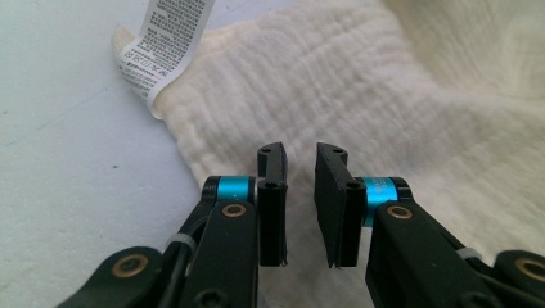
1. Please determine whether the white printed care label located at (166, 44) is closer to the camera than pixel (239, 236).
No.
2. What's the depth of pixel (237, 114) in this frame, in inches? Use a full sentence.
From the viewpoint of this photo, pixel (237, 114) is 4.3 inches away.
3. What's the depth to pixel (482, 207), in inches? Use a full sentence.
The camera is separated from pixel (482, 207) by 3.7 inches.
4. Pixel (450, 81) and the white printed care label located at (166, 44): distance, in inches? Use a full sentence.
Going straight from pixel (450, 81) to the white printed care label located at (166, 44) covers 5.4 inches.
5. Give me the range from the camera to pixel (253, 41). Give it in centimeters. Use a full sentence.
From the lens, pixel (253, 41) is about 13.3 centimeters away.
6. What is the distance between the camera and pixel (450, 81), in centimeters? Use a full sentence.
Pixel (450, 81) has a depth from the camera of 13.5 centimeters.
